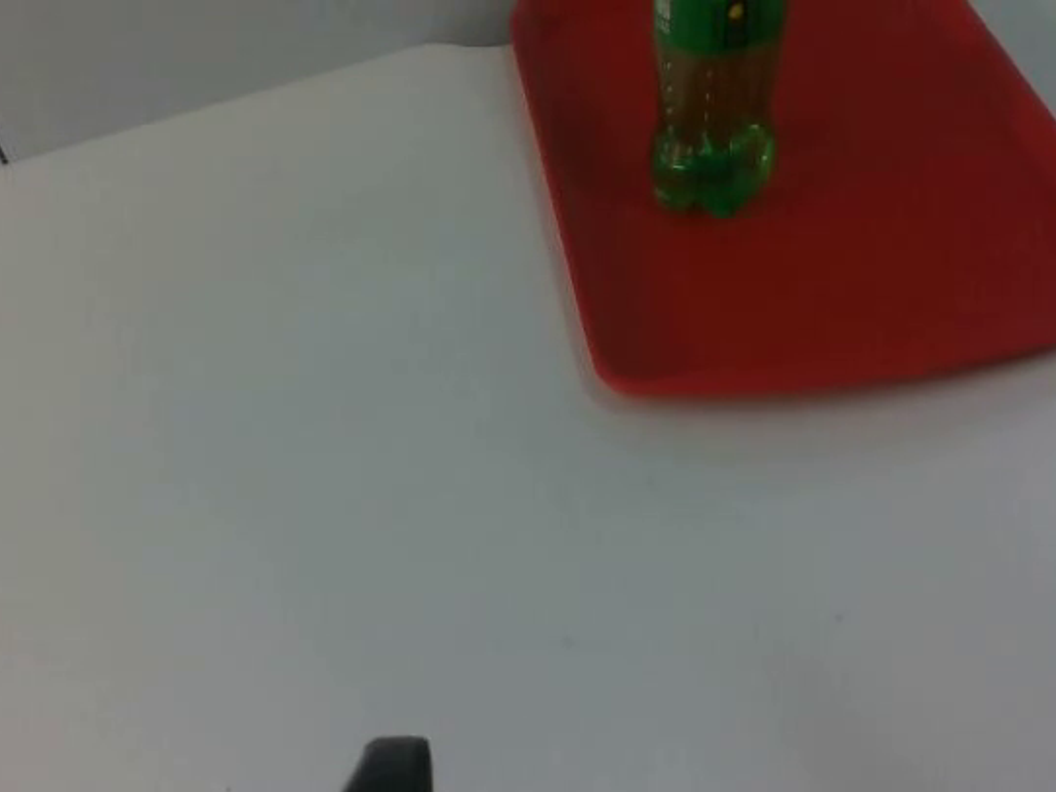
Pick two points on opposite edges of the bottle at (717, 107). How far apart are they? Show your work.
Actual size ≈ 5.2 cm
Edges: (661, 107), (770, 108)
Apparent size = √((770 - 661)² + (108 - 107)²) = 109 px
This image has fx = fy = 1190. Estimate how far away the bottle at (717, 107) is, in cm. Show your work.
Distance = focal length × actual size / apparent size = 1190 × 5.2 / 109 = 56.8 cm
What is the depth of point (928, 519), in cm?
48.5
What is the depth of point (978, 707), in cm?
43.2
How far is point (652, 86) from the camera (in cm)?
69.3
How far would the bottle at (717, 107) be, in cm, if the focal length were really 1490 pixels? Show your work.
Distance = focal length × actual size / apparent size = 1490 × 5.2 / 109 = 71.1 cm
